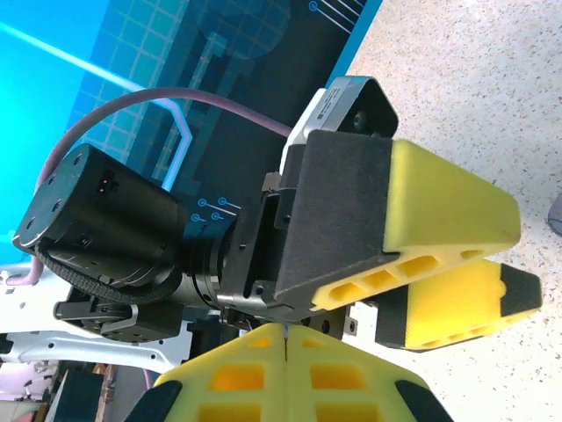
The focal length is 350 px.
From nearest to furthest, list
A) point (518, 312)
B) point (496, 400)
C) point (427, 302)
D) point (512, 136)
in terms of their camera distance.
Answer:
point (518, 312), point (427, 302), point (496, 400), point (512, 136)

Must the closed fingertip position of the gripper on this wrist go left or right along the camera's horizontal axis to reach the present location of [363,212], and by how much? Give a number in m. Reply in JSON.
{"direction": "right", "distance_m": 0.021}

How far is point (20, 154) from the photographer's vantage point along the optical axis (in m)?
0.591

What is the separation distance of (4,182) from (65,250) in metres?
0.599

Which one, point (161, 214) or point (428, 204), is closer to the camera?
point (428, 204)

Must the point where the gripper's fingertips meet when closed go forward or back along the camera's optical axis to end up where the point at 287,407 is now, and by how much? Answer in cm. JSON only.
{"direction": "back", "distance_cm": 3.7}

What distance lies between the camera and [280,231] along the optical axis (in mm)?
131

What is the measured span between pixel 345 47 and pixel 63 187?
0.680 meters

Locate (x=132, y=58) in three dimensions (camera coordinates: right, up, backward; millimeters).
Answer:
(-263, 273, -596)

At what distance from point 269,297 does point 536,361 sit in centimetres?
25.1

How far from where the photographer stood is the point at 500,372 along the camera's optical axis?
10.56 inches

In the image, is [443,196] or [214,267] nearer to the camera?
[443,196]

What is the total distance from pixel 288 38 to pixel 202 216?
1.321 ft

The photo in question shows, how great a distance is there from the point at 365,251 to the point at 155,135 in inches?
25.41

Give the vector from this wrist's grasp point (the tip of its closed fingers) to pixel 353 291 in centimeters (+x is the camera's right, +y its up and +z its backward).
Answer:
(2.1, 1.1, -1.5)

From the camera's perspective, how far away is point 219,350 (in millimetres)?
76

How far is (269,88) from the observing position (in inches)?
27.29

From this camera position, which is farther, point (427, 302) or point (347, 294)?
point (427, 302)

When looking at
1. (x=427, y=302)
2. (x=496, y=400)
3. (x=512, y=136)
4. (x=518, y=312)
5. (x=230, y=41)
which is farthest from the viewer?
(x=230, y=41)

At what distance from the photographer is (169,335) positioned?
22.9 centimetres

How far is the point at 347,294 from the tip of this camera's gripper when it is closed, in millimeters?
26

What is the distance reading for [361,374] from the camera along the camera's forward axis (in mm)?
67

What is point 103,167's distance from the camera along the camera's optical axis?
0.156 meters

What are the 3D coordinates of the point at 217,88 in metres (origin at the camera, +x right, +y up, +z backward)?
(-0.125, 0.243, -0.661)

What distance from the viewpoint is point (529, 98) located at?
32.3 centimetres

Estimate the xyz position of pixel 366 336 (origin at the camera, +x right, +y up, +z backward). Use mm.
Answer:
(97, -140, -395)

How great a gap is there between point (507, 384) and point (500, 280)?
0.555 feet
